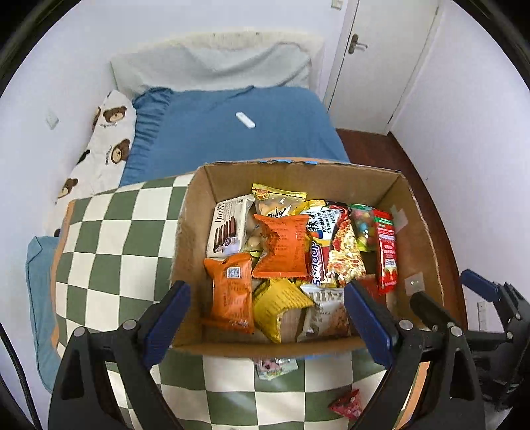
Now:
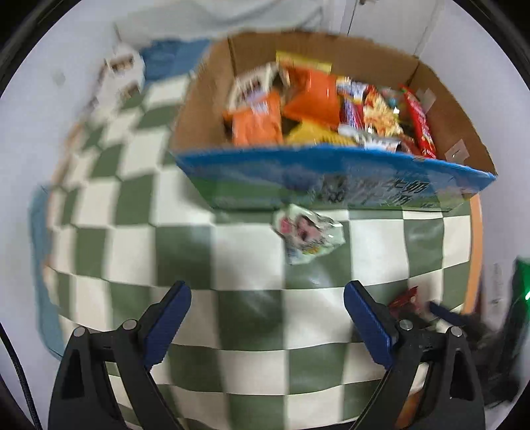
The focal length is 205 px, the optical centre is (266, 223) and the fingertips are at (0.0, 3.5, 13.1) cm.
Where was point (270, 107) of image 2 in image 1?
[242, 270]
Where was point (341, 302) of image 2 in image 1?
[296, 400]
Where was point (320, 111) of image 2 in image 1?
[287, 268]
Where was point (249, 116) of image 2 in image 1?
[225, 279]
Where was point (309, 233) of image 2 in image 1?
[271, 366]
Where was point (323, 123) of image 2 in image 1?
[289, 278]
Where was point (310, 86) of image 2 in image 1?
[279, 247]
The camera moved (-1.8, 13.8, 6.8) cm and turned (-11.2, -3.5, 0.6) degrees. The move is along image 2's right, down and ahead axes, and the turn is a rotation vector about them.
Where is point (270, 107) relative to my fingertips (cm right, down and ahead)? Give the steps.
In image 1: (242, 270)
Lens distortion: too large to triangulate
Depth ≈ 20.0 cm
Right of the camera ≈ 0.4 cm
Down from the camera ≈ -13.0 cm
Offset = (right, down, depth) - fingertips = (0.4, -13.0, 20.0) - (0.0, 3.5, 13.1) = (0.4, -16.5, 6.9) cm
Is that point where the fingertips would close? no
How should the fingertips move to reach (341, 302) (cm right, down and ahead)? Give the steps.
In image 1: (296, 400)
Lens distortion: too large to triangulate
Depth ≈ 20.0 cm
Right of the camera ≈ 8.1 cm
Down from the camera ≈ 8.6 cm
Offset = (right, down, depth) - fingertips = (8.1, 8.6, 20.0) - (0.0, 3.5, 13.1) = (8.1, 5.1, 6.9) cm
Is that point where the fingertips would close? no
